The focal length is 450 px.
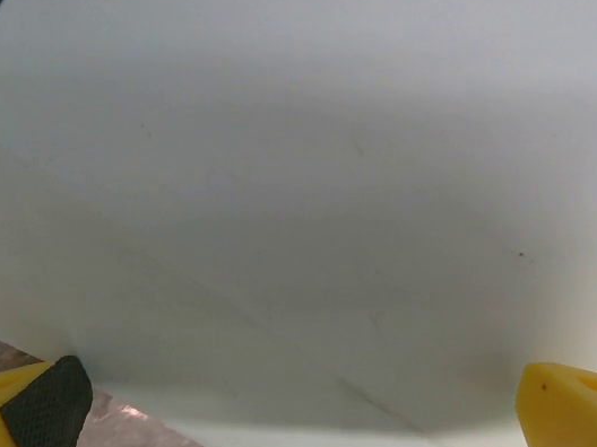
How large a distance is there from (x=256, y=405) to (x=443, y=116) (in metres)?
0.069

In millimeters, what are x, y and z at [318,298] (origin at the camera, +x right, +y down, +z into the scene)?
(4, 15, 88)

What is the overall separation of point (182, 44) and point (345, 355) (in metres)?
0.068

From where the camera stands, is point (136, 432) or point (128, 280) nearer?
point (128, 280)

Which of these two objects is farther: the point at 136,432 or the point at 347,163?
the point at 136,432

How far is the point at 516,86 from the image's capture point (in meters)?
0.083

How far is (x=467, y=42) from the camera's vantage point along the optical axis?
0.081 metres

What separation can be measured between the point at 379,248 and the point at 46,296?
6.6 centimetres

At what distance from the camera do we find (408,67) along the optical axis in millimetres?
81

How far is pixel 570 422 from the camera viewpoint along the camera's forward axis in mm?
77

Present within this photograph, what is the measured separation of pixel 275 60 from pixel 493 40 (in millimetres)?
40

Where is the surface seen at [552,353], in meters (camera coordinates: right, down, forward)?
(0.054, 0.028, 0.095)

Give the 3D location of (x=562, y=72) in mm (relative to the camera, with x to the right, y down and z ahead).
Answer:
(50, -29, 84)

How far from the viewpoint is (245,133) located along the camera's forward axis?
0.081 metres

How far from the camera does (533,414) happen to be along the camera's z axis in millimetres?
89

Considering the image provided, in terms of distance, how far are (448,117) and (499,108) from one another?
1.0 cm

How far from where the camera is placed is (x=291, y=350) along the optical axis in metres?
0.090

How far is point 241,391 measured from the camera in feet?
0.302

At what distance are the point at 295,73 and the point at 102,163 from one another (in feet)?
0.129

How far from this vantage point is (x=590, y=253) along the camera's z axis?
0.092 m
